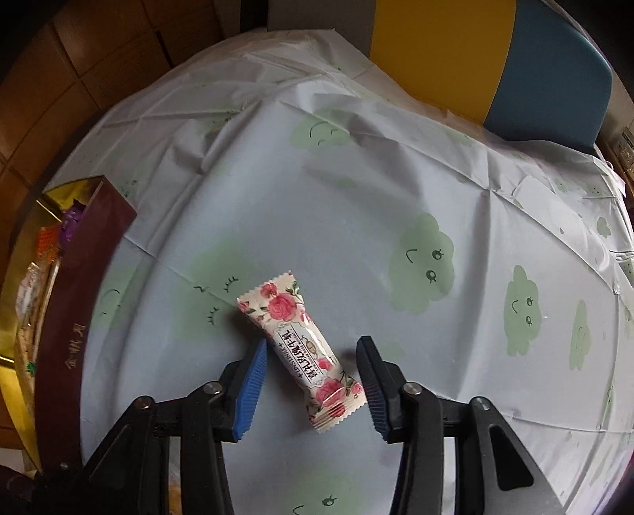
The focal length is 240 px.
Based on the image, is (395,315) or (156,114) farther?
(156,114)

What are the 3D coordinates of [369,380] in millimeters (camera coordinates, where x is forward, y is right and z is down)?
(94, 24, 44)

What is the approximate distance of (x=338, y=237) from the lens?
0.15 meters

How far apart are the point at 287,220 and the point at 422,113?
22.21 inches

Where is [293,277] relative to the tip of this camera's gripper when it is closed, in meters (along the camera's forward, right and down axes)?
(0.005, -0.011, -0.036)

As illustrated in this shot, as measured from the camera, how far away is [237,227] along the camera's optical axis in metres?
0.15

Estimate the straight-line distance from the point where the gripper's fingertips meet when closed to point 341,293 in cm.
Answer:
3.3

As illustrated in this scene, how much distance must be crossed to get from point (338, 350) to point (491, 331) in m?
0.10

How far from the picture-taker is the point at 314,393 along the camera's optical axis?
0.350 ft

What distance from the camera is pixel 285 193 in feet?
0.54

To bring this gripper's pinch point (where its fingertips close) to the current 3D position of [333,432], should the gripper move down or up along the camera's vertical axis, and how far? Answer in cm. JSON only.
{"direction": "down", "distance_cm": 4.8}

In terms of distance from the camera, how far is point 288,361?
11.3cm

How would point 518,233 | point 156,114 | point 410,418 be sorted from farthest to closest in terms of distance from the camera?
point 156,114 > point 518,233 > point 410,418

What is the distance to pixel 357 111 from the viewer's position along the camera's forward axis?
0.19 metres

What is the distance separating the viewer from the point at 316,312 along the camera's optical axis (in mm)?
136

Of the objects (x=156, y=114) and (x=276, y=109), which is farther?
(x=156, y=114)

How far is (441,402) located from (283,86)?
1.087ft

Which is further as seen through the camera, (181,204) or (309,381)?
(181,204)

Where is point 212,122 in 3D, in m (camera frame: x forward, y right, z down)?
(0.210, -0.108, -0.167)

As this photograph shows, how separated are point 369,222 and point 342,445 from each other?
0.448ft

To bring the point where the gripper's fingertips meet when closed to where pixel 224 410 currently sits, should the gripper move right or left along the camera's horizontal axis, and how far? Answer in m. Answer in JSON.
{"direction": "left", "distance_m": 0.030}

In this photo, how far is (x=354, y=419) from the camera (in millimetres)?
115

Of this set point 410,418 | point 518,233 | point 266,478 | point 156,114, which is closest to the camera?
point 410,418

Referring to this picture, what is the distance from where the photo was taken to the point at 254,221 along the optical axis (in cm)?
15.6

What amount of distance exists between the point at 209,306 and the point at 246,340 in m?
0.03

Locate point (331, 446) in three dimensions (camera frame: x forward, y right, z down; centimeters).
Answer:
(10.9, 1.1, 9.2)

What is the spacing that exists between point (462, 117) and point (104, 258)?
0.80 m
